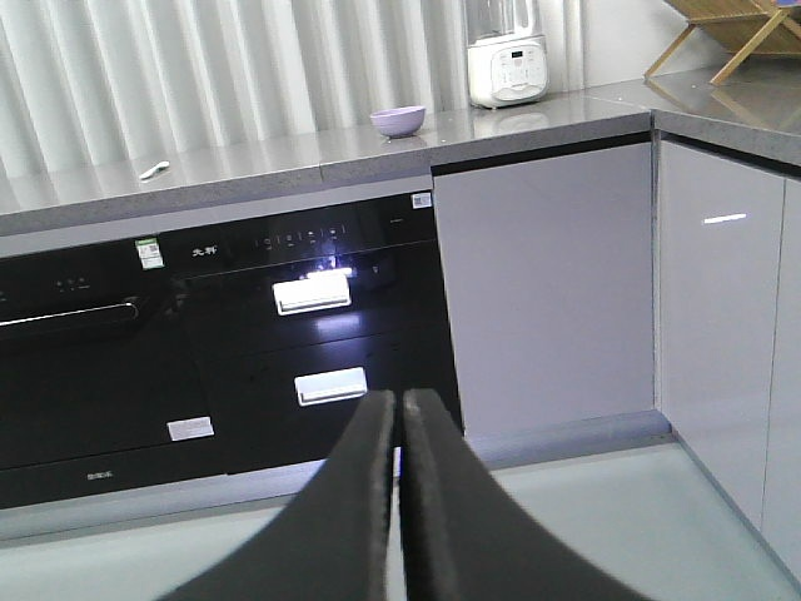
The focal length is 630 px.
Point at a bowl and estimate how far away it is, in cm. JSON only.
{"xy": [398, 122], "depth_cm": 143.4}
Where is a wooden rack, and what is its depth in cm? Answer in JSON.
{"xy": [739, 30], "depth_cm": 156.0}
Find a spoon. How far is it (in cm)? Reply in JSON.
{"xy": [154, 169], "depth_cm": 153.7}
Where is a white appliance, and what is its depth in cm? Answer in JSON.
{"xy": [507, 56], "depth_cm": 163.3}
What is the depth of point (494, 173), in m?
1.31
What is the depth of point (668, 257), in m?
1.33
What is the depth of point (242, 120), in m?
1.92
